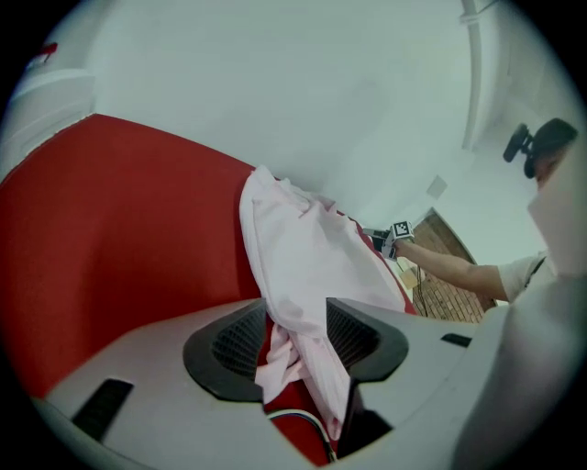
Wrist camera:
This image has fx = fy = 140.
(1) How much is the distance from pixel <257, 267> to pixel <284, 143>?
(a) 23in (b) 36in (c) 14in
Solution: c
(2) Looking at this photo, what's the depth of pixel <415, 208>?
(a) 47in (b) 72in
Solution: a
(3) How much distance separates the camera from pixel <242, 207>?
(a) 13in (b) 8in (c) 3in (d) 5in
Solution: b
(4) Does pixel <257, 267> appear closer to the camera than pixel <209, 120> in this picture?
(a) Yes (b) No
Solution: a
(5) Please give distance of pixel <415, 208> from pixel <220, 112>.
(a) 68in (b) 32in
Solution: a
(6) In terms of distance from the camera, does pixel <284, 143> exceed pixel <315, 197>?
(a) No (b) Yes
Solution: a
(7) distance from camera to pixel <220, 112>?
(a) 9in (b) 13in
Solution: a
